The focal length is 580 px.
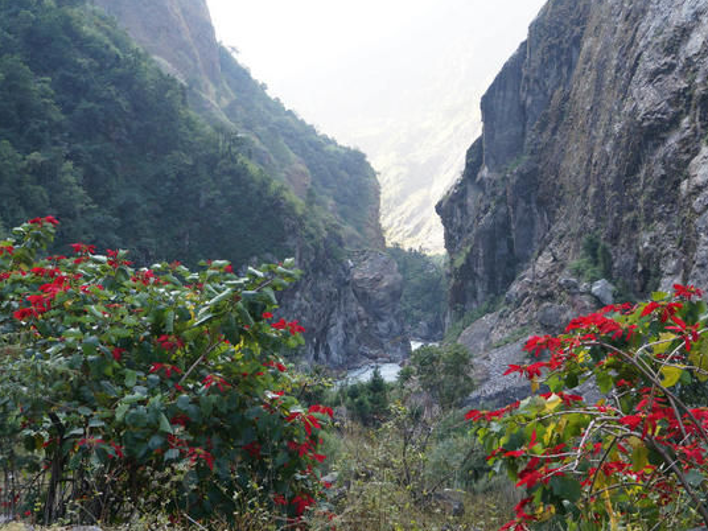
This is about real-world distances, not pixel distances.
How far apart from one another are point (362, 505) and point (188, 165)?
1766 inches

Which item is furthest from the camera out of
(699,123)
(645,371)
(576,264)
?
(576,264)

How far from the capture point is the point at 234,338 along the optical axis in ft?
12.1

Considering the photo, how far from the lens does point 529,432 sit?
3.06m

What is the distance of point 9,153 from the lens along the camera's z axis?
1262 inches

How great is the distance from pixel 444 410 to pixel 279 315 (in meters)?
25.3

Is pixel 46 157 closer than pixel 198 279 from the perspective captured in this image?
No

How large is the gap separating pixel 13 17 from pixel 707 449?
162 feet

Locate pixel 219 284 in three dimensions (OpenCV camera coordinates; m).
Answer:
(-0.97, 0.13, 4.20)

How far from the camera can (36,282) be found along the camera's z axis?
4.43 m

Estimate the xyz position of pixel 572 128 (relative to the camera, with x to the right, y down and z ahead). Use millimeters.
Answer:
(13205, -8312, 34892)

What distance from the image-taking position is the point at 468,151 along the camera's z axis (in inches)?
2091

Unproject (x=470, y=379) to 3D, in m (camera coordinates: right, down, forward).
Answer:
(4.90, 4.75, 24.86)

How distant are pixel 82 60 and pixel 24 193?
15.4 metres

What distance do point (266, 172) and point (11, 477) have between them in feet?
176

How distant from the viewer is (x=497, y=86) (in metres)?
46.1

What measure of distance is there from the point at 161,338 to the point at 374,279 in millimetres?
62176

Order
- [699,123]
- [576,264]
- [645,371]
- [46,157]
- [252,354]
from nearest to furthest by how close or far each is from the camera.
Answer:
[645,371]
[252,354]
[699,123]
[576,264]
[46,157]

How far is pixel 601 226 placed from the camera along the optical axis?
28.5 meters

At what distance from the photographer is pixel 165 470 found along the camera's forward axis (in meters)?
3.47

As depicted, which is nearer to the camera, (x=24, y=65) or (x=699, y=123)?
(x=699, y=123)

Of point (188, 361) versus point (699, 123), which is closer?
point (188, 361)

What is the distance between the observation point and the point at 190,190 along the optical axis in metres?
45.7
